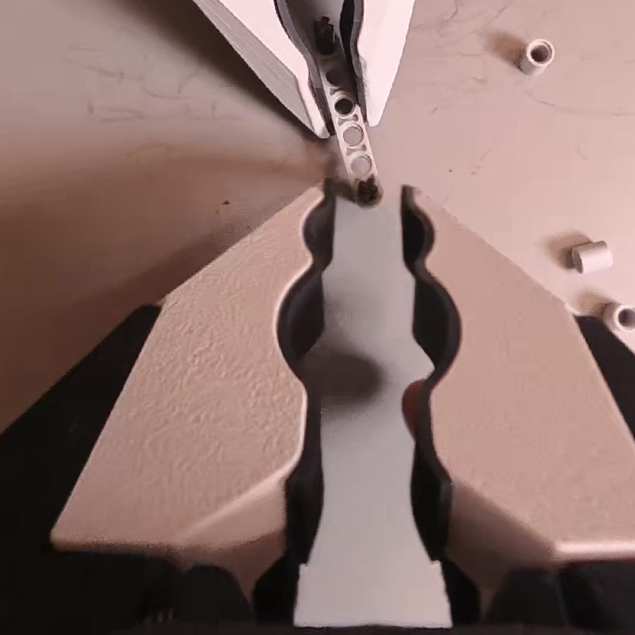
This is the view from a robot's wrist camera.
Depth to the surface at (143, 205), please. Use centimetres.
about 17.0 centimetres

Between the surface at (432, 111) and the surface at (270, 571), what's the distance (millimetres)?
about 129 millimetres

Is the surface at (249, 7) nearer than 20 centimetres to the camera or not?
yes

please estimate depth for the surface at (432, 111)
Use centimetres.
about 16.1 centimetres

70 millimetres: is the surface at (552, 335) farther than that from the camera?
yes

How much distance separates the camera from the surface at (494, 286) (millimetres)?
about 98 millimetres

